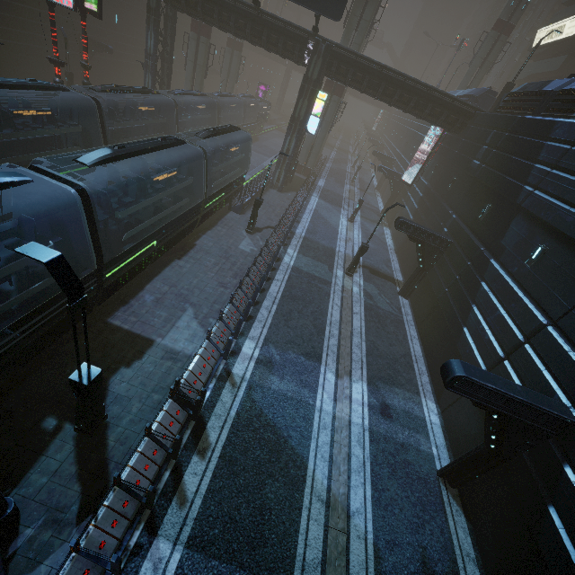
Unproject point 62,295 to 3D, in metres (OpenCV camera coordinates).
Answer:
(-6.84, 0.23, 8.74)

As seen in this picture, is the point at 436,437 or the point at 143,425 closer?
the point at 143,425

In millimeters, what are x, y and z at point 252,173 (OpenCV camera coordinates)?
(-3788, -12446, 31484)

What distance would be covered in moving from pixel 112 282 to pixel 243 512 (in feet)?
29.6

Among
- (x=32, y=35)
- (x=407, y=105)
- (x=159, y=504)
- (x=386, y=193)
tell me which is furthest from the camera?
(x=386, y=193)

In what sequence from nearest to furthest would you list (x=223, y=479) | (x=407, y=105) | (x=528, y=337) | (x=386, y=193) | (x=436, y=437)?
(x=223, y=479)
(x=528, y=337)
(x=436, y=437)
(x=407, y=105)
(x=386, y=193)

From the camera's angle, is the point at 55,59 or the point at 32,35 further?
the point at 32,35

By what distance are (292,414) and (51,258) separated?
8706mm

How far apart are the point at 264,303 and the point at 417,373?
28.2ft

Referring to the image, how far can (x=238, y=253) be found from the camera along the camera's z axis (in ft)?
57.6

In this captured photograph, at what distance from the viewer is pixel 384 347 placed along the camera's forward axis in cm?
1540

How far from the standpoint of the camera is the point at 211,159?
17938 mm

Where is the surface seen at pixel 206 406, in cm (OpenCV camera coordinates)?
(-273, 400, 966)

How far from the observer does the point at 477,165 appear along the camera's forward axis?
18.5 meters

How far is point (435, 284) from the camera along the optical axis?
57.9 ft

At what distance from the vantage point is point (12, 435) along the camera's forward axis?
7.38 m

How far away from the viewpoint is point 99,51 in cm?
3166

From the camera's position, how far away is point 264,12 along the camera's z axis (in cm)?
2138

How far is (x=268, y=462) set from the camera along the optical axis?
8.98m

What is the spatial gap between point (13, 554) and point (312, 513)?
22.6 feet

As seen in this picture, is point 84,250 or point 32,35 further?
point 32,35

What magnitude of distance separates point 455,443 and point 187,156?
18335 millimetres

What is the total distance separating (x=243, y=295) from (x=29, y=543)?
9.89 metres
